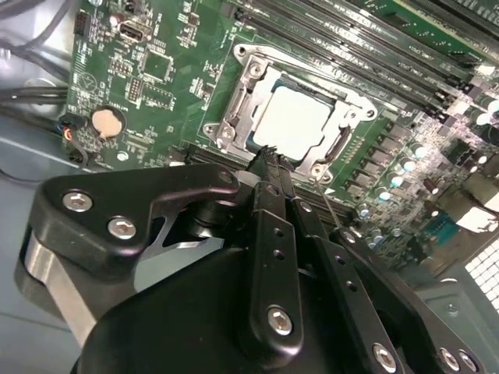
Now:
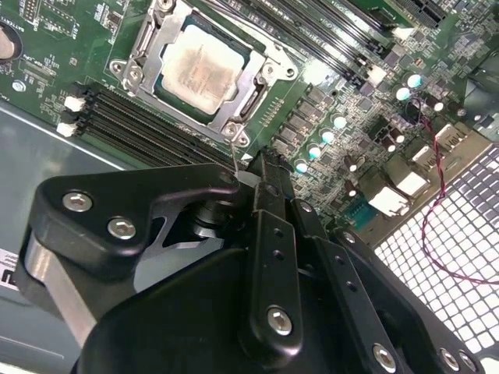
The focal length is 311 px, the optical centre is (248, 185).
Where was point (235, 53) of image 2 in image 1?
[321, 104]
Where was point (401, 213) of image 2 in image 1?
[490, 229]
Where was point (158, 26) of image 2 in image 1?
[250, 91]
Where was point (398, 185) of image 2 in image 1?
[486, 204]
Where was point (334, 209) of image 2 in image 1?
[414, 227]
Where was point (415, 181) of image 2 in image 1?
out of view
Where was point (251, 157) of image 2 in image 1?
[334, 190]
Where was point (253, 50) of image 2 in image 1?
[337, 100]
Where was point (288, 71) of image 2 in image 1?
[369, 112]
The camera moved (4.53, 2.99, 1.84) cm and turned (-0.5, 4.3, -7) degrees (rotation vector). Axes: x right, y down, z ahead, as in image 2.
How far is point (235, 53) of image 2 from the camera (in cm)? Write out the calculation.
Match in image 1: (321, 104)
Lens distortion: small
With the camera's turn undone = (321, 104) rotated by (0.5, -4.3, 7) degrees = (306, 110)
Disparity in x = 306 - 235 = 71 px
Pixels from centre = 306 - 248 = 58 px
Depth = (focal length * move right - pixels from centre * move ahead) / disparity = (311 * 4.53 - 58 * 1.84) / 71 = (1408.83 - 106.72) / 71 = 1302.11 / 71 = 18.3 cm
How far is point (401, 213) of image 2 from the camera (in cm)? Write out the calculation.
Match in image 1: (490, 229)
Lens distortion: small
With the camera's turn undone = (490, 229) rotated by (0.5, -4.3, 7) degrees = (448, 250)
Disparity in x = 448 - 401 = 47 px
Pixels from centre = 448 - 248 = 200 px
Depth = (focal length * move right - pixels from centre * move ahead) / disparity = (311 * 4.53 - 200 * 1.84) / 47 = (1408.83 - 368) / 47 = 1040.83 / 47 = 22.1 cm
